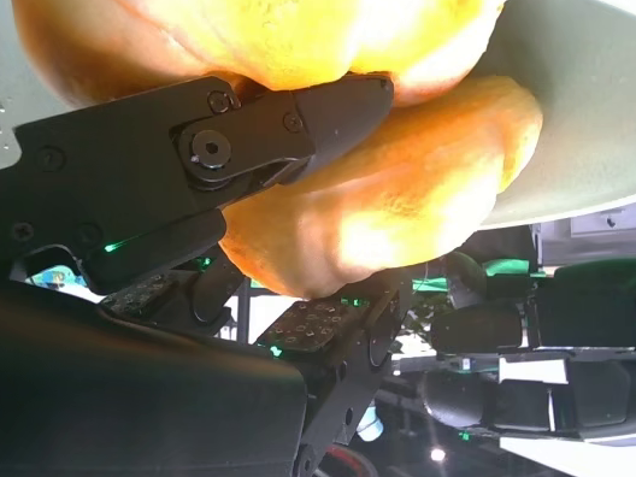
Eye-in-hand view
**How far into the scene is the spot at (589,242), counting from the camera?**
Roughly 2.40 m.

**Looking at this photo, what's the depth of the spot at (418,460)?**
5.00 m or so.

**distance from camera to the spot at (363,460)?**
Close to 5.09 m.

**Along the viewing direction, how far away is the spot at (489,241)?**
1.18 m or so.

